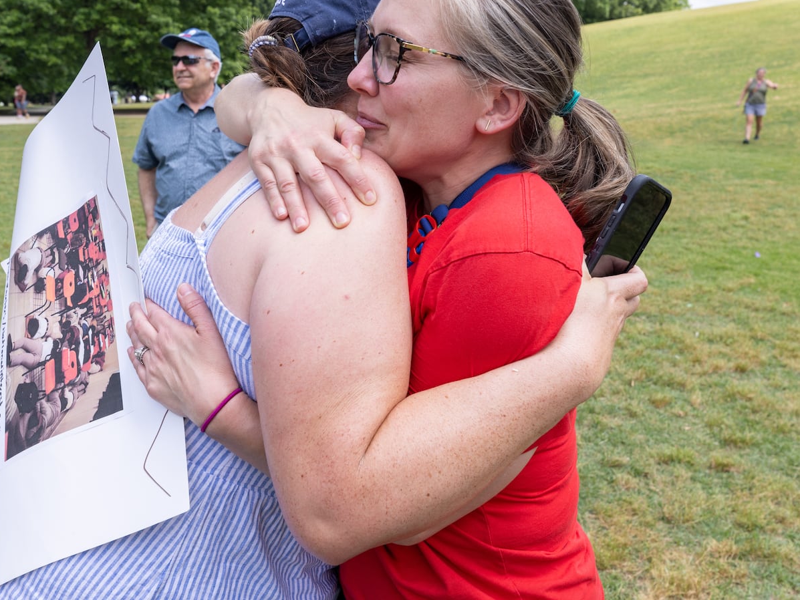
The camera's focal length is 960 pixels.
[request] What's the distance from my viewpoint to the navy baseball cap at (193, 39)?
[reply] 3651 mm
[request] Guess how far the black smartphone is from the lens.
[reply] 1032 mm
